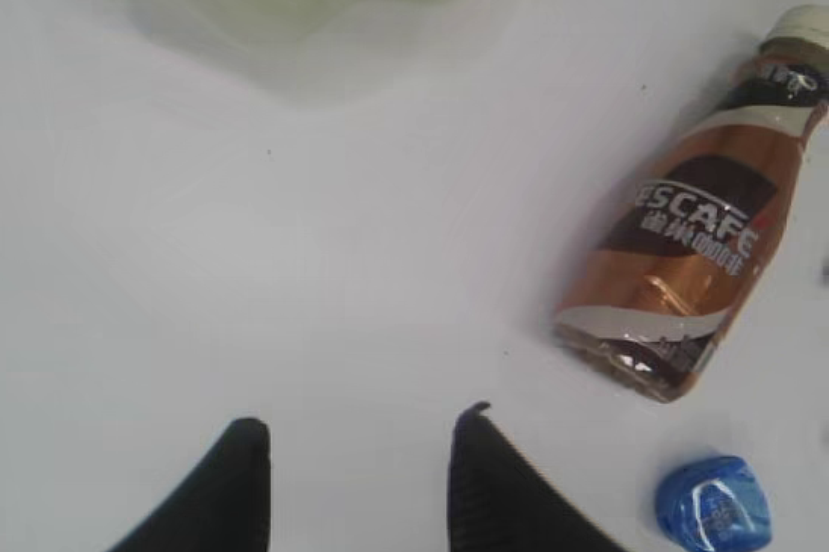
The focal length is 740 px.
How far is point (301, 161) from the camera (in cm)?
33.3
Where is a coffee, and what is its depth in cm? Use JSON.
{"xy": [701, 262], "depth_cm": 26.7}
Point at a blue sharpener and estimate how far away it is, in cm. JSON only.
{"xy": [713, 505], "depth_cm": 30.0}
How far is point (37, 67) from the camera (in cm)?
34.0
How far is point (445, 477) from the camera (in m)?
0.321
